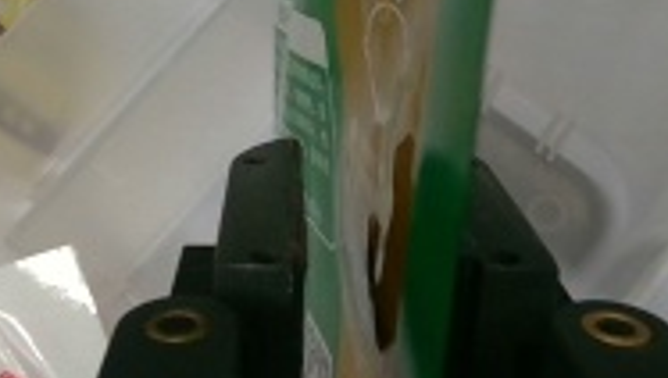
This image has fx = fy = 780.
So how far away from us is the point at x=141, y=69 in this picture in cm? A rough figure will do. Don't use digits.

Twenty-seven centimetres.

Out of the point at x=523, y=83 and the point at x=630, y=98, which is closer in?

The point at x=630, y=98.

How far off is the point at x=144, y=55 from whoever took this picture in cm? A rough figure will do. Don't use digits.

Twenty-six centimetres.

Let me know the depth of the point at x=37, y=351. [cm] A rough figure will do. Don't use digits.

Nineteen centimetres.

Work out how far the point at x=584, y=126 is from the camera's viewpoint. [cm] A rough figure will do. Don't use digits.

Twenty-two centimetres.

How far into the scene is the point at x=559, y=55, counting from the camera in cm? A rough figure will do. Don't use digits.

Twenty centimetres.

